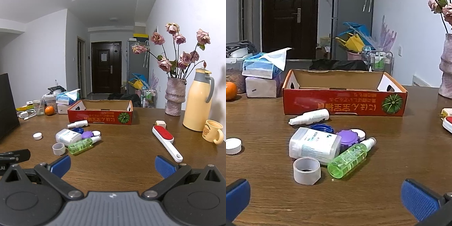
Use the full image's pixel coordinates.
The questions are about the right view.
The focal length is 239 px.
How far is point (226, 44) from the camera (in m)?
0.739
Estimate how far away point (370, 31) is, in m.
3.148
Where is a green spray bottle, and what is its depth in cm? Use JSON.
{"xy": [350, 158], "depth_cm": 40.5}
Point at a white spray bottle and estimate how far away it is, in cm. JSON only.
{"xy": [310, 117], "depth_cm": 56.6}
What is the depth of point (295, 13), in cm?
455.6
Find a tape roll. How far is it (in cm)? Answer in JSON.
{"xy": [306, 171], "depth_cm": 37.2}
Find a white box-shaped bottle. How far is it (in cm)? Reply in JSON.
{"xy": [313, 146], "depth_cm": 41.4}
